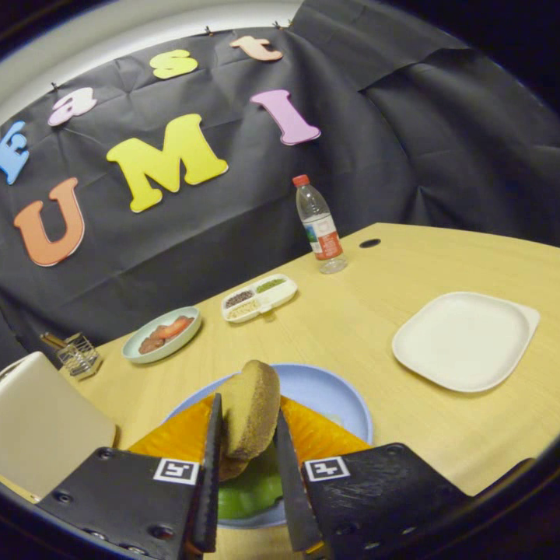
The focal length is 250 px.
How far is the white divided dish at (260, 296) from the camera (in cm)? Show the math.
Real size ≈ 17.5 cm
Edge pixels: (221, 314), (295, 282)
Size in pixels = sqrt((295 - 221)^2 + (314 - 282)^2) = 81 px
Depth = focal length * real size / size in pixels = 250 * 17.5 / 81 = 54.0 cm
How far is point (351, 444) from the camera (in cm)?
7.7
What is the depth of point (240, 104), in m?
0.697
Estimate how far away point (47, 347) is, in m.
0.712
